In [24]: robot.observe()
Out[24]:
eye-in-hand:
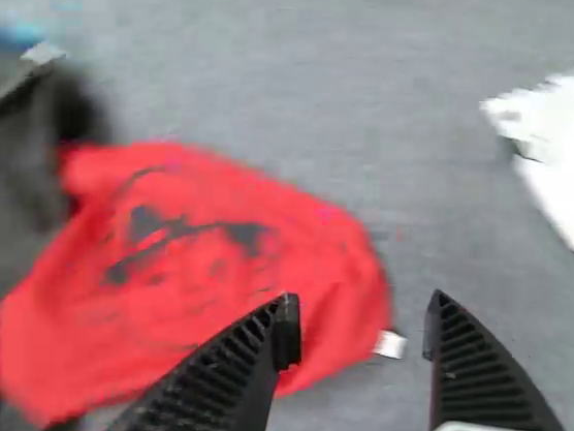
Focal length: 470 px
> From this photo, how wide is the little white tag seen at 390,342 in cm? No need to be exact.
Roughly 2 centimeters.
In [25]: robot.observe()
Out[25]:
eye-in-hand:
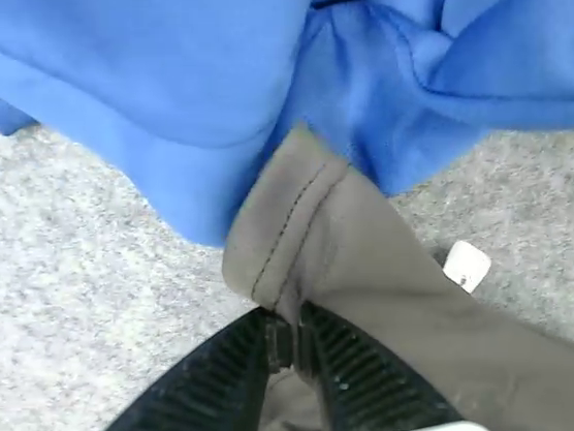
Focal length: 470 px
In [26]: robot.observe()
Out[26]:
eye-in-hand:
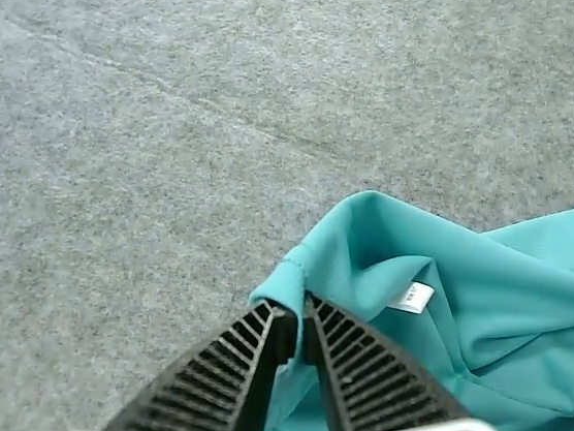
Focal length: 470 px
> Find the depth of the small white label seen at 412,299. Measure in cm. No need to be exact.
17 centimeters.
